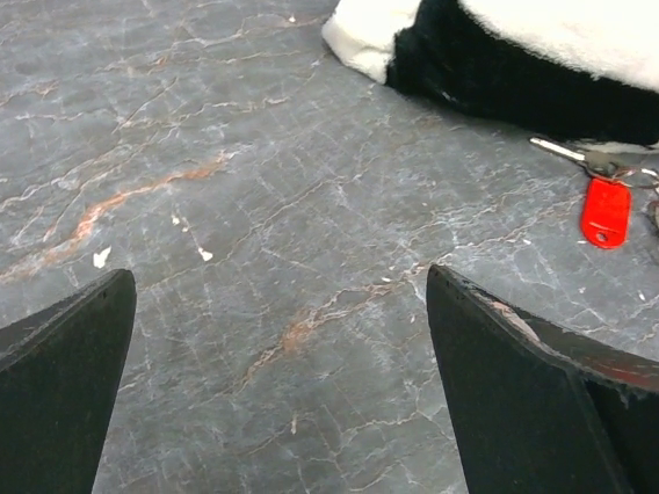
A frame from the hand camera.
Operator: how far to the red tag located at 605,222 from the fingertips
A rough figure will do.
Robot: 0.21 m
